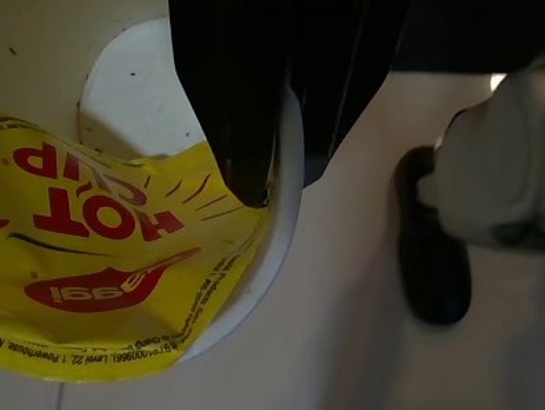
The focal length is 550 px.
Okay, the spot at (415, 257) versus the spot at (204, 314): which one's closer to the camera?
Answer: spot at (204, 314)
Kindly provide the distance between the spot at (18, 126) and the spot at (269, 145). Measure in cm. Roughly is fine. Leave out the unit.
Answer: 8
Tell me which of the spot at (473, 315) and the spot at (269, 145) is more distant from the lens.
Answer: spot at (473, 315)
Give me the depth of the spot at (18, 126). Measure in cm. Roughly is fine. Leave out the unit.
Answer: 13
depth of the spot at (291, 142)
Measure in cm. Roughly is fine. Leave out the unit.
Answer: 8
Camera-to-spot at (117, 269) range, in cm? Roughly is fine. Leave out the unit.
Answer: 11
